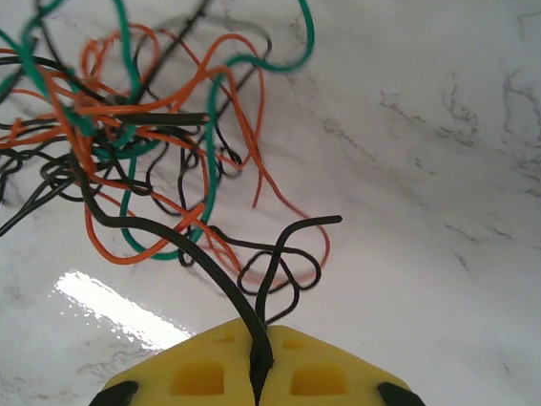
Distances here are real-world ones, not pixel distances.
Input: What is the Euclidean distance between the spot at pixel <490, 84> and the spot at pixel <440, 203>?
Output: about 58 millimetres
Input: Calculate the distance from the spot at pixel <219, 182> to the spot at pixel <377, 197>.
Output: about 76 millimetres
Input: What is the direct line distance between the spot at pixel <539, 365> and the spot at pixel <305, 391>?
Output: about 158 millimetres
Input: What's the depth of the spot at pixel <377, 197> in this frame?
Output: about 179 millimetres
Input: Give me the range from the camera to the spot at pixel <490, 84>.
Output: about 173 millimetres
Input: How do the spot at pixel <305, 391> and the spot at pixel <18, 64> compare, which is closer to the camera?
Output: the spot at pixel <305, 391>
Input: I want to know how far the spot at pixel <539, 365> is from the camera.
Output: about 173 millimetres
